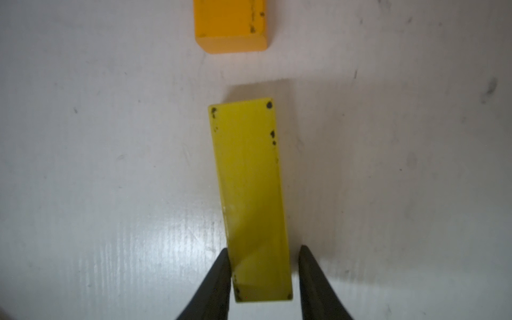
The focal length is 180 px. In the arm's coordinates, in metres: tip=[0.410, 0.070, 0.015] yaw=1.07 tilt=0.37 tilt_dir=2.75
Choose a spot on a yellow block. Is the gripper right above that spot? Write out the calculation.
Yellow block: pixel (249, 180)
Going straight down, the gripper lands at: (259, 259)
Gap right in the image ~ -0.004 m
Gap up in the image ~ 0.043 m
Image right, in the arm's axes = (cos(yaw), sin(yaw)) = (cos(1.07), sin(1.07)) = (0.480, 0.877)
Image up, in the arm's axes = (-sin(yaw), cos(yaw)) = (-0.877, 0.480)
Move = gap right * image right + gap up * image up = -0.004 * (0.480, 0.877) + 0.043 * (-0.877, 0.480) = (-0.040, 0.017) m
Goal = tip + move = (0.410, 0.070) + (-0.040, 0.017) = (0.370, 0.087) m
Length of the move = sqrt((-0.040)**2 + 0.017**2) = 0.043 m
Lined up (within 0.02 m)? 0.043 >= 0.02, so no
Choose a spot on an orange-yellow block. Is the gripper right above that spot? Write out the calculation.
Orange-yellow block: pixel (231, 24)
Going straight down, the gripper lands at: (259, 259)
Gap right in the image ~ -0.011 m
Gap up in the image ~ 0.100 m
Image right, in the arm's axes = (cos(yaw), sin(yaw)) = (cos(1.07), sin(1.07)) = (0.480, 0.877)
Image up, in the arm's axes = (-sin(yaw), cos(yaw)) = (-0.877, 0.480)
Move = gap right * image right + gap up * image up = -0.011 * (0.480, 0.877) + 0.100 * (-0.877, 0.480) = (-0.093, 0.038) m
Goal = tip + move = (0.410, 0.070) + (-0.093, 0.038) = (0.317, 0.108) m
Length of the move = sqrt((-0.093)**2 + 0.038**2) = 0.100 m
Lined up (within 0.02 m)? 0.100 >= 0.02, so no
